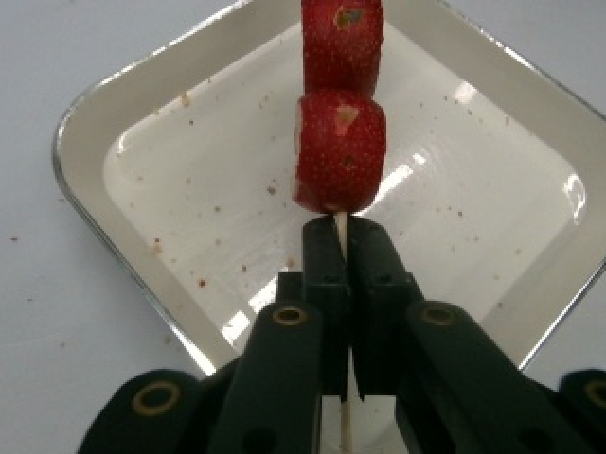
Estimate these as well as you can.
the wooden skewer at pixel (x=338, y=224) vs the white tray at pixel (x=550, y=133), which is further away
The white tray is the more distant one.
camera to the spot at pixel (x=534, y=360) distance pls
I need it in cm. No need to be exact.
Its depth is about 13cm.
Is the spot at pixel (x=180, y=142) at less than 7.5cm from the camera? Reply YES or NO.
NO
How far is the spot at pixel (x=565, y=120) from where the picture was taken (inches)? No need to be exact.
Its depth is about 6in.
